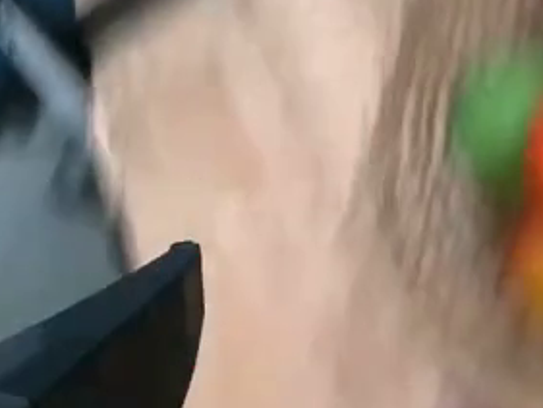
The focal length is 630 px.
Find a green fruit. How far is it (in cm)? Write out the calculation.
Location: (511, 82)
Opposite edges: (476, 177), (521, 48)
Span in the image = √((521 − 476)² + (177 − 48)²) = 137 px
Real span ≈ 8.8 cm
Depth = focal length × real span ÷ span in the image = 630 × 8.8 ÷ 137 = 40.5 cm
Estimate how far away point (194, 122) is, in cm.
61.4
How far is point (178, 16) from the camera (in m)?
0.680
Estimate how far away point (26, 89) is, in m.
0.741
